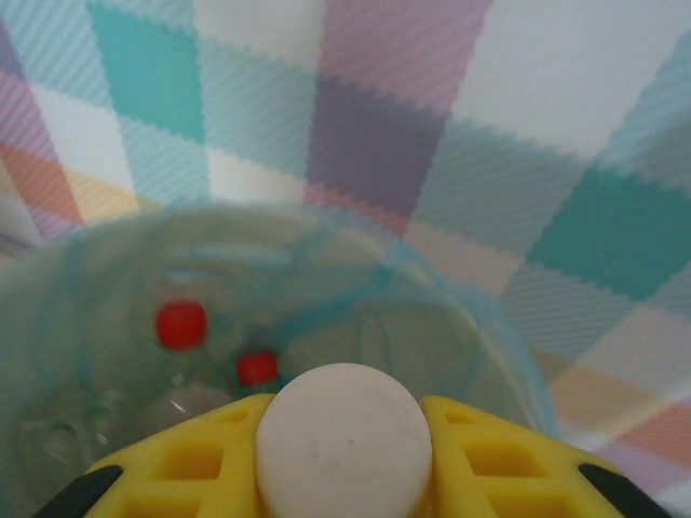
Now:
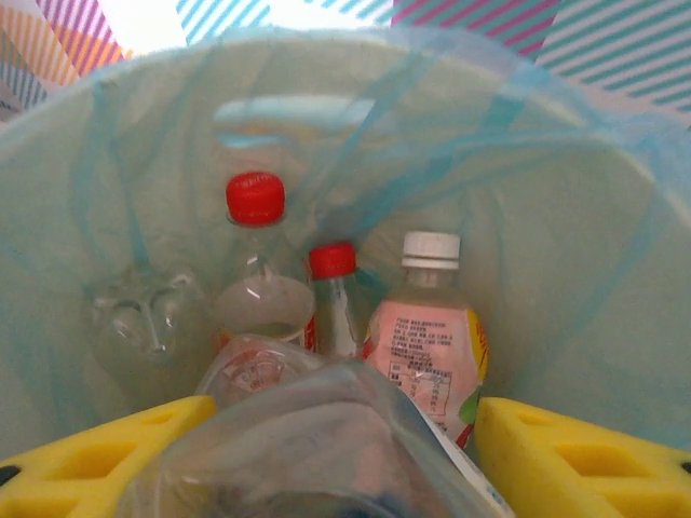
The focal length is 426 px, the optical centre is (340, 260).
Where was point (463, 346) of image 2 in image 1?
hidden
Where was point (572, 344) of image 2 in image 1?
hidden
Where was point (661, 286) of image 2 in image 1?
[484, 404]
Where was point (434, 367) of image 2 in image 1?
hidden
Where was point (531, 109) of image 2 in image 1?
[401, 274]
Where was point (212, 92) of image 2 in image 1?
[163, 241]
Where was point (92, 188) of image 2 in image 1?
[52, 318]
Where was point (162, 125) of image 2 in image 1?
[119, 266]
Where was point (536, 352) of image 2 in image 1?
hidden
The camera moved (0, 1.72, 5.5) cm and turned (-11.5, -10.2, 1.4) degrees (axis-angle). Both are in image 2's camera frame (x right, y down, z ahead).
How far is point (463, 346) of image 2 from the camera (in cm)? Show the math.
Match in image 1: hidden, so can't triangulate
Estimated depth ≈ 20.6 cm
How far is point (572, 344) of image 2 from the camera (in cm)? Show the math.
Match in image 1: hidden, so can't triangulate
Estimated depth ≈ 17.5 cm
